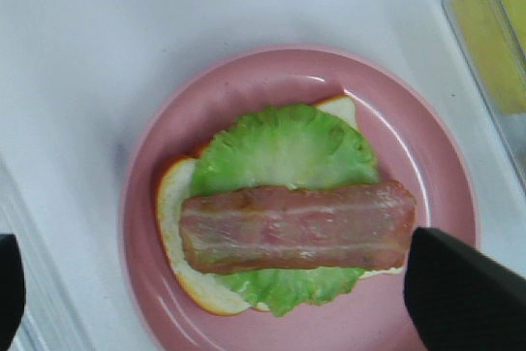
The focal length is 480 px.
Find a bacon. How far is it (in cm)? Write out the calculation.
Location: (262, 227)
Edge pixels: (180, 231), (413, 224)
Span in pixels = √((413 - 180)² + (231 - 224)²) = 233 px
Physical span ≈ 13.2 cm
Distance = focal length · physical span / span in pixels = 480 · 13.2 / 233 = 27.2 cm
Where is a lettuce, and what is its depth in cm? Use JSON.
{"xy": [294, 145], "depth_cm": 27.0}
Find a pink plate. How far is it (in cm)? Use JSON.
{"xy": [356, 343], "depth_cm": 29.5}
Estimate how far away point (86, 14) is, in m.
0.288
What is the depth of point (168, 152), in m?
0.278
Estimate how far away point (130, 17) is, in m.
0.291
